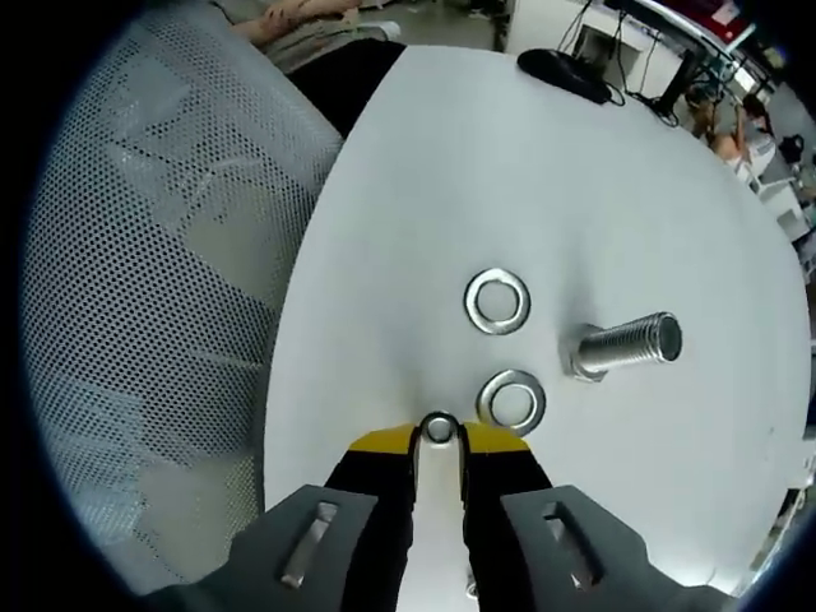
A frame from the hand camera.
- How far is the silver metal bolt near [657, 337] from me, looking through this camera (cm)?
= 6.7
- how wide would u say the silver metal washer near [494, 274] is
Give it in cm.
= 3.6
